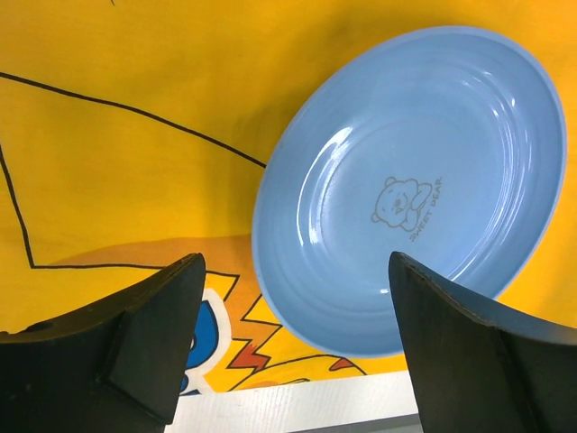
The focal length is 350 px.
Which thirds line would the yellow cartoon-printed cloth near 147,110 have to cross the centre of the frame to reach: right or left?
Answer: right
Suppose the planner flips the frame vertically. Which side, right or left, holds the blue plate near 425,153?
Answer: right
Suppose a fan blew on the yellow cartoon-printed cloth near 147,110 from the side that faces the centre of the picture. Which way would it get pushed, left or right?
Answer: left
